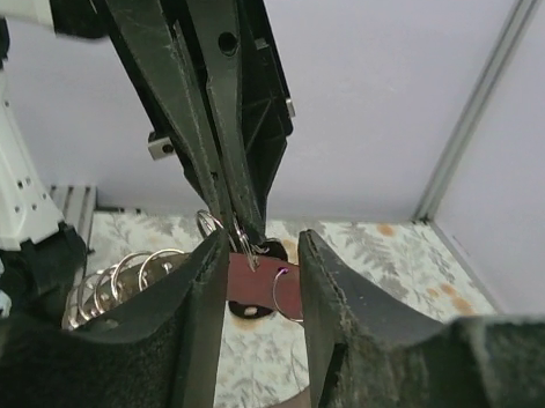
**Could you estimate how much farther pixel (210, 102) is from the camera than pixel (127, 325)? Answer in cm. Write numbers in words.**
eleven centimetres

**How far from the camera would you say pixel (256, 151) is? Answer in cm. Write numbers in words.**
twenty-one centimetres

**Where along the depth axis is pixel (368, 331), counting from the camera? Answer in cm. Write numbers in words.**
seven centimetres

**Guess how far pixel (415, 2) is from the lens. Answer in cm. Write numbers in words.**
seventy-seven centimetres

